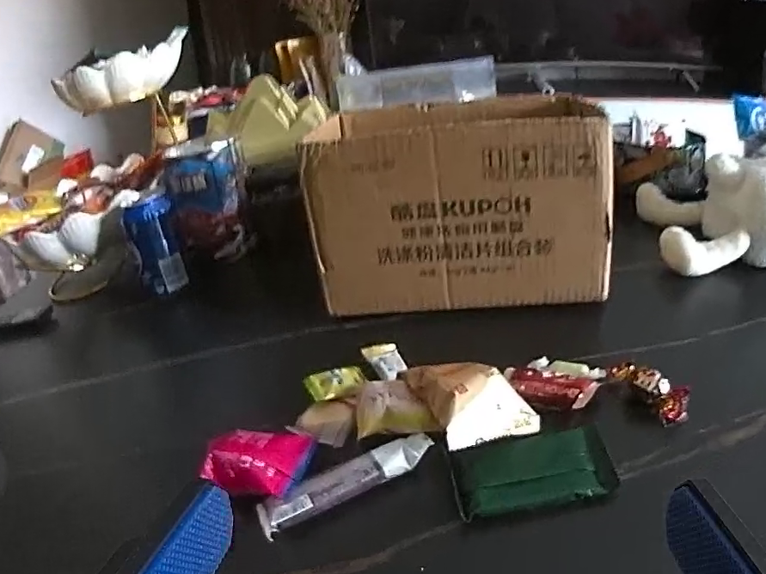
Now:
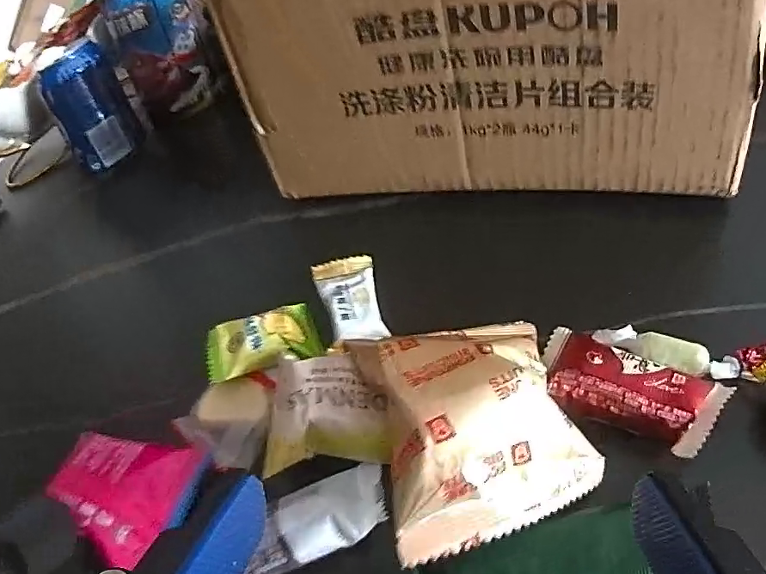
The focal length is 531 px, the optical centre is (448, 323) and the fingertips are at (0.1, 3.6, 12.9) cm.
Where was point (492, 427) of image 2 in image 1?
[485, 391]
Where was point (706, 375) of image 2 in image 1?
[587, 377]
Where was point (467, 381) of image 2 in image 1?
[470, 372]
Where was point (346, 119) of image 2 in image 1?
[379, 265]
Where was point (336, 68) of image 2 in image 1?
[377, 234]
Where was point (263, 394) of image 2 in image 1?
[346, 408]
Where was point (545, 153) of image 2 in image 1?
[493, 283]
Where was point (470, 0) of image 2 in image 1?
[454, 198]
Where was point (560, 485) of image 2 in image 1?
[518, 424]
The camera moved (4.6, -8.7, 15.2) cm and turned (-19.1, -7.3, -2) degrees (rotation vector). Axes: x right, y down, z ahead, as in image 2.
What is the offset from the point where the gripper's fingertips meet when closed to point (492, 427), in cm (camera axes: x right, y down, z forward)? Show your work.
Match in image 1: (485, 391)
Lens distortion: small
Without the rotation = (485, 391) rotated by (19.1, 7.3, 2) degrees = (556, 214)
Disparity in y = 214 − 427 = -213 px
Pixels from centre = 214 − 323 = -109 px
Depth = (focal length × move down − pixels from centre × move ahead) ÷ disparity = (531 × (-8.7) − (-109) × 15.2) ÷ (-213) = (-4619.7 − (-1656.8)) ÷ (-213) = -2962.9 ÷ (-213) = 13.9 cm
Right of the camera = (x − centre x) × depth ÷ focal length = (492 − 448) × 13.9 ÷ 531 = 1.2 cm
Down from the camera = (y − centre y) × depth ÷ focal length = (427 − 323) × 13.9 ÷ 531 = 2.7 cm
Offset = (right, down, depth) − fingertips = (1.2, 2.7, 13.9) − (0.1, 3.6, 12.9) = (1.1, -0.9, 1.0) cm
Would the fingertips close on that exact spot? maybe
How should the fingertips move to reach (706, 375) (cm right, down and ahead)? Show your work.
Match in image 1: (587, 377)
Lens distortion: noticeable, but triangulation still works here
Without the rotation = (587, 377) rotated by (19.1, 7.3, 2) degrees = (668, 202)
Disparity in y = 202 − 375 = -173 px
Pixels from centre = 202 − 323 = -121 px
Depth = (focal length × move down − pixels from centre × move ahead) ÷ disparity = (531 × (-8.7) − (-121) × 15.2) ÷ (-173) = (-4619.7 − (-1839.2)) ÷ (-173) = -2780.5 ÷ (-173) = 16.1 cm
Right of the camera ≈ 8.5 cm
Down from the camera ≈ 1.7 cm
Offset = (right, down, depth) − fingertips = (8.5, 1.7, 16.1) − (0.1, 3.6, 12.9) = (8.4, -1.9, 3.2) cm
Would the fingertips close on that exact spot? no
